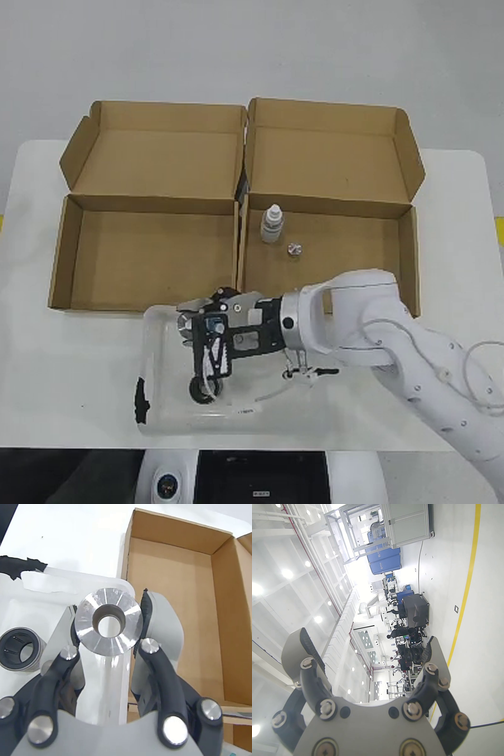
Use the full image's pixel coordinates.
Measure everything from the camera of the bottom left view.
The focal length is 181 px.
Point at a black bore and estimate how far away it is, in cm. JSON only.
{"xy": [18, 649], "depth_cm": 23.6}
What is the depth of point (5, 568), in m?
0.221
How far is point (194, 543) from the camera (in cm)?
37.9
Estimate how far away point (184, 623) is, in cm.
33.3
